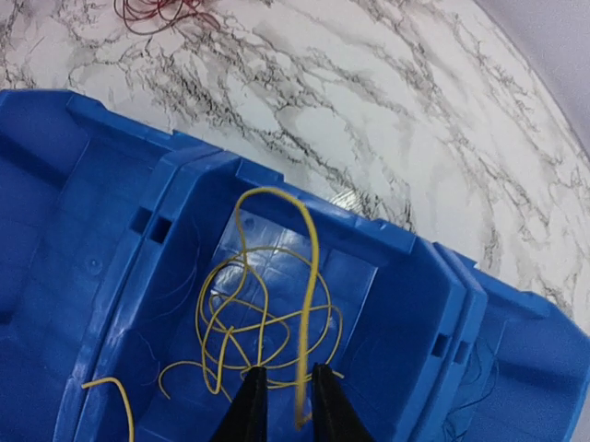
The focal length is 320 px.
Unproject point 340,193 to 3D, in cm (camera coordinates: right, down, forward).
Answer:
(4.4, -2.1, 26.2)

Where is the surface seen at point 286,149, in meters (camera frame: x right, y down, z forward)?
(-0.001, -0.058, 0.265)

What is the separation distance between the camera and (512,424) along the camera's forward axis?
0.568ft

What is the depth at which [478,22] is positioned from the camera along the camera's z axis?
0.340 meters

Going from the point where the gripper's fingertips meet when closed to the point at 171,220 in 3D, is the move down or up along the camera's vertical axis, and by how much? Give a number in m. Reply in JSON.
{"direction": "up", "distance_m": 0.051}

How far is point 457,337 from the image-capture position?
13.1 cm

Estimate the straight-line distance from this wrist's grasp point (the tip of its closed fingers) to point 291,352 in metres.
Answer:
0.144

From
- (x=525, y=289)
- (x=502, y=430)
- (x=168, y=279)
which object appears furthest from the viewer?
(x=525, y=289)

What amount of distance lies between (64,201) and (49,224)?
2.6 centimetres

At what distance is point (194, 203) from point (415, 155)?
8.54 inches

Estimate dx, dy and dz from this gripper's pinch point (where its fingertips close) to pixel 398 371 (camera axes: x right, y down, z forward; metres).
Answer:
(0.057, 0.029, 0.054)

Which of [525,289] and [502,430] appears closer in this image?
[502,430]

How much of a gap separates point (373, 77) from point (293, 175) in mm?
138

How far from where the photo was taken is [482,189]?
11.03 inches

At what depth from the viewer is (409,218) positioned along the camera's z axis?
10.42 inches

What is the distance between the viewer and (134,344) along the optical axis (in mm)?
134

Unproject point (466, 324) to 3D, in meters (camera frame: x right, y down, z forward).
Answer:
(0.087, 0.051, 0.132)

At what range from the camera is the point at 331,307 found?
9.41 inches

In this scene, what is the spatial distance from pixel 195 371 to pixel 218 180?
15.1cm

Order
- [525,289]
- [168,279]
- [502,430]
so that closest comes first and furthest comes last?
[168,279] → [502,430] → [525,289]

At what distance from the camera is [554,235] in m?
0.282

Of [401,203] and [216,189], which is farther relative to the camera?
[401,203]

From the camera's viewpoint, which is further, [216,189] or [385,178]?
[385,178]

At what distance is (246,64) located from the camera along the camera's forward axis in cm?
28.0

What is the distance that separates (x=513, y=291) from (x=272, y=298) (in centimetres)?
19.2

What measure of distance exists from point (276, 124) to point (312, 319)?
16.6 centimetres

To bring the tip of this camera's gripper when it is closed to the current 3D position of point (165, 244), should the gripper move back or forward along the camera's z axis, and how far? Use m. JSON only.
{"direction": "forward", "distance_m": 0.038}
